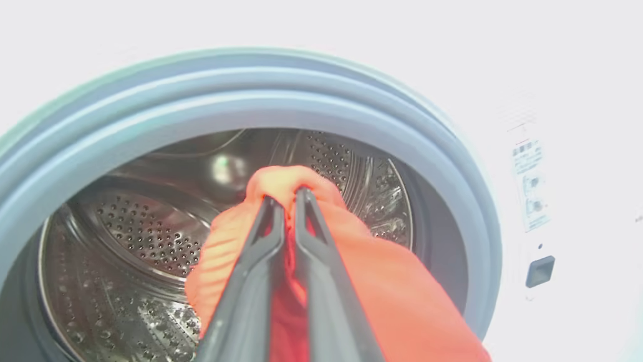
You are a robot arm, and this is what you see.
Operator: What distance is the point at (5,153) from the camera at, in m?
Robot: Approximately 0.11 m.
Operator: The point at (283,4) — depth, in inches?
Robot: I'd estimate 5 in.
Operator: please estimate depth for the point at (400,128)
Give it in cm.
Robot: That's 15 cm.
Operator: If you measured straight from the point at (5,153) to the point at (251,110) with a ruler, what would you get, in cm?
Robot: Approximately 10 cm.
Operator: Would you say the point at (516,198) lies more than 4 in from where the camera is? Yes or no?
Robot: yes
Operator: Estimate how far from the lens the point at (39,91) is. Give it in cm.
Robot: 10 cm.
